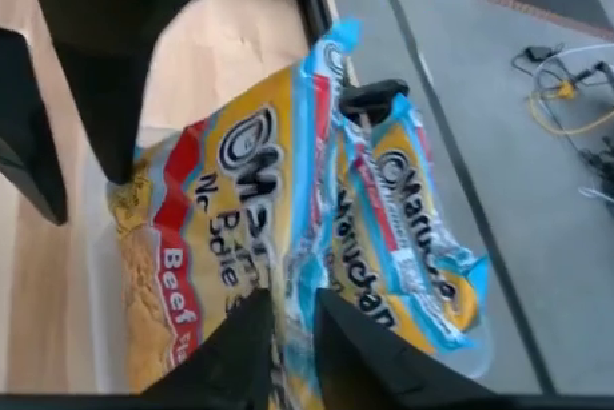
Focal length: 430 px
The gap from the gripper tips to the packet at x=222, y=210 is around 56 mm.
